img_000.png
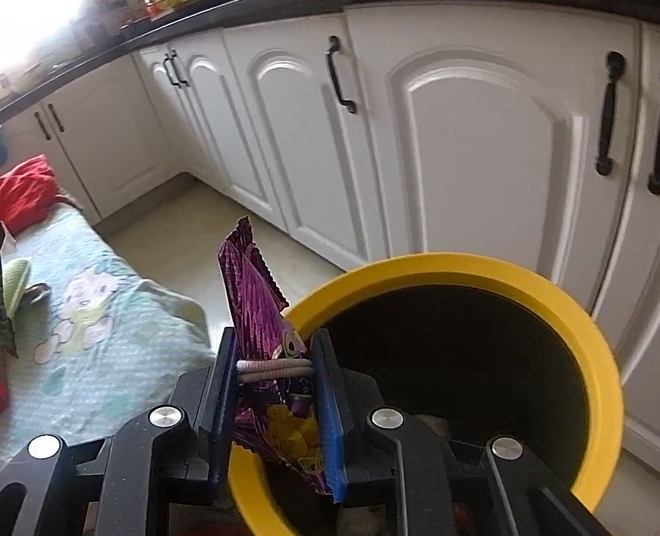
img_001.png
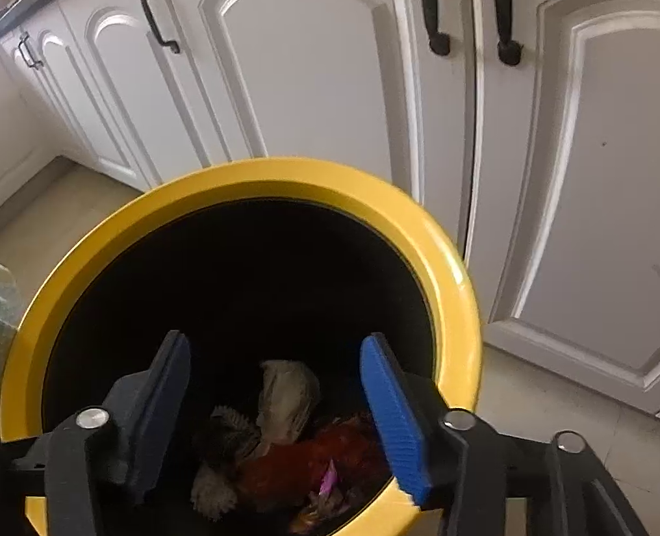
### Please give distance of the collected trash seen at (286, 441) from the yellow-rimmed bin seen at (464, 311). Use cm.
25.9 centimetres

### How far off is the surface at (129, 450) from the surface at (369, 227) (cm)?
19.2 centimetres

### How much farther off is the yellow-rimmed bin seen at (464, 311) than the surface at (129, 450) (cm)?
10.2 centimetres

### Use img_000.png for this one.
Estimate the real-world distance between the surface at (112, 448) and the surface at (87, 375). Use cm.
23.2 centimetres

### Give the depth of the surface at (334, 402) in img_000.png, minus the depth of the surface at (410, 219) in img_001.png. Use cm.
-12.1 centimetres

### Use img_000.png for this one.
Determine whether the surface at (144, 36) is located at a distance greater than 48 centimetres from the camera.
Yes

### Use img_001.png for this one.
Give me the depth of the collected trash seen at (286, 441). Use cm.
35.6 centimetres

